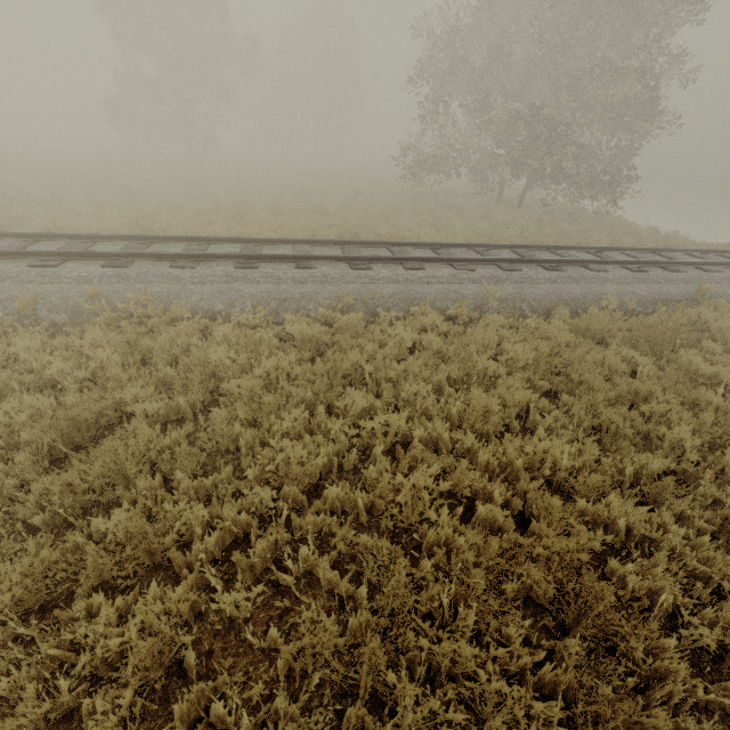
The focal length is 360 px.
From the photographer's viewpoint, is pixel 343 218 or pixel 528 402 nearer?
pixel 528 402

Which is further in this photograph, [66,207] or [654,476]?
[66,207]

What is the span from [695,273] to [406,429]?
12.1 metres

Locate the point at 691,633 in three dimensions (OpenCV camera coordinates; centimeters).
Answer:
(279, 229, 311)

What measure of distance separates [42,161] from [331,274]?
83.9 ft

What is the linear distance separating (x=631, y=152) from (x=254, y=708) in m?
25.8

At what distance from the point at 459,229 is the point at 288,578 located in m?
15.1

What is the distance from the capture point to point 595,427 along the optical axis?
18.6 feet

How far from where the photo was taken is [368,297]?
810 cm

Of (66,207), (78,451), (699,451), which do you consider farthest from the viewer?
(66,207)

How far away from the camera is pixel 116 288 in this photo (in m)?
7.50

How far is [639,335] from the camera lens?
8078 mm

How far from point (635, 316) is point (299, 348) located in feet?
27.5

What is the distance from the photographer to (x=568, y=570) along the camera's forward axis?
323 centimetres

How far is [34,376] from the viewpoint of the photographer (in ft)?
17.8

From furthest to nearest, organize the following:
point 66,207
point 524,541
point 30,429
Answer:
point 66,207, point 30,429, point 524,541

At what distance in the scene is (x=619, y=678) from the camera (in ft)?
9.75

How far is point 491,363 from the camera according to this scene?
19.4ft

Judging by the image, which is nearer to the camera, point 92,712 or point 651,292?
point 92,712

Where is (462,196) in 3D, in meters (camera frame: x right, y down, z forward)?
(6.11, -10.54, 22.86)

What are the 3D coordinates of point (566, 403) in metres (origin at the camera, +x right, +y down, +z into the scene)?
(3.23, 0.61, 5.85)
